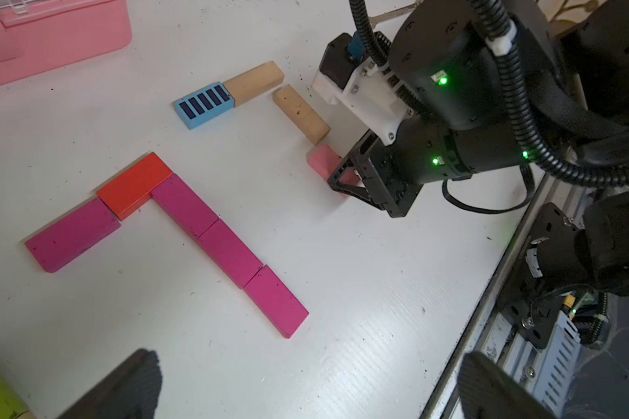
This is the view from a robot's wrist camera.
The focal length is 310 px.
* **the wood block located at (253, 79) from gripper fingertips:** 33.5 centimeters
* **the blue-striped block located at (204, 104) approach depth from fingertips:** 27.7 centimeters
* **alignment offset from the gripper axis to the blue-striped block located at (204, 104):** left 11.5 centimeters, then up 1.4 centimeters
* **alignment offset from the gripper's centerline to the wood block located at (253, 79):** left 6.9 centimeters, then up 3.1 centimeters
